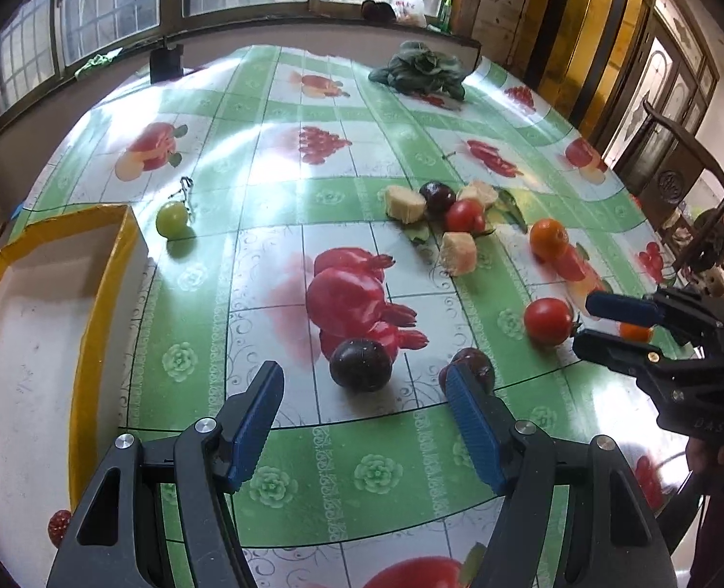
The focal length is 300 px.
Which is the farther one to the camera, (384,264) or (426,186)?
(426,186)

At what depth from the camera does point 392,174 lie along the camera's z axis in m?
0.26

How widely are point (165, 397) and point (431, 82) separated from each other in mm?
553

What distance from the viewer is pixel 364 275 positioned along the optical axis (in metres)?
0.19

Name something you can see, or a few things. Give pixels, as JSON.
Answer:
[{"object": "yellow-rimmed white tray", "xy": [99, 319]}, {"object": "small red bumpy fruit", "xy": [59, 527]}]

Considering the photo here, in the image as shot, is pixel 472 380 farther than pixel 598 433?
No

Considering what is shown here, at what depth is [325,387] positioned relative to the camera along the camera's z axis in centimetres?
14.3

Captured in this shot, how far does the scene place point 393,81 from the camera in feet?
1.38

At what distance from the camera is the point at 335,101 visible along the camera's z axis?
365mm

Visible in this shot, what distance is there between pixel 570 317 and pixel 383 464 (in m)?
0.14

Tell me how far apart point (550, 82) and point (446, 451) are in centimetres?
161.0

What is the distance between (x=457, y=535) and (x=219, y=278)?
198 mm

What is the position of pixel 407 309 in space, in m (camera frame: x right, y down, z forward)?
(0.027, 0.009, 0.176)

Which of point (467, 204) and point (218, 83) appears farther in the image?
point (218, 83)

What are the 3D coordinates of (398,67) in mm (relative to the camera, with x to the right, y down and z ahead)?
(63, -395, 409)

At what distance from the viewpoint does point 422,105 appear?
406mm

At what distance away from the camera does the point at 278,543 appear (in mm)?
94

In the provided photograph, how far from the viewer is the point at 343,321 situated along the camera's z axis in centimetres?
16.6
